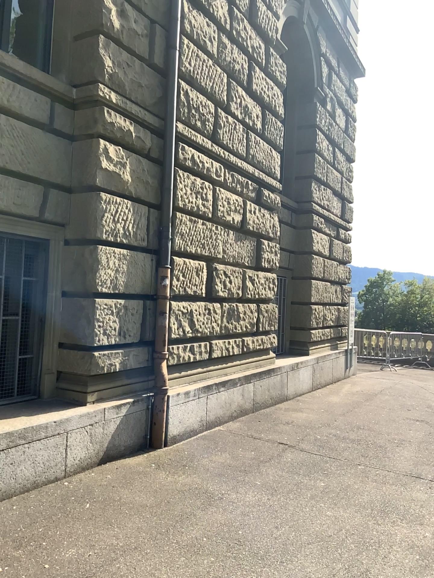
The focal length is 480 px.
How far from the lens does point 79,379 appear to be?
15.0 feet

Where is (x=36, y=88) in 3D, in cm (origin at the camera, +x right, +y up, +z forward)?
(-162, 175, 435)

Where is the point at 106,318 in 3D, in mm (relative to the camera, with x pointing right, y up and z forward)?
(-1082, -352, 4762)

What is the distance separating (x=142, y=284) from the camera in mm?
4996

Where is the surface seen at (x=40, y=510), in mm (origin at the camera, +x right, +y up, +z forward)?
(-1249, -1622, 3443)

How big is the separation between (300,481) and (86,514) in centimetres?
197

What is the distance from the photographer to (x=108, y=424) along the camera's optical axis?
14.9 feet

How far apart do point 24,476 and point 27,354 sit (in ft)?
3.77

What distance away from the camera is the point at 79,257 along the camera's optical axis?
468 cm

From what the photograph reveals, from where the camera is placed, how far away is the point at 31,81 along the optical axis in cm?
431

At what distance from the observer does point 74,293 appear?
464 cm

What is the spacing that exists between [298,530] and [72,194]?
351cm

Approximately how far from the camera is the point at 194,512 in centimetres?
363

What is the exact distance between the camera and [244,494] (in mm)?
4051

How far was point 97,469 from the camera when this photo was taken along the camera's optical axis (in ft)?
14.3

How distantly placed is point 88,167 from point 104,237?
2.31 feet

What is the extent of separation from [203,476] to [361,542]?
1.51m
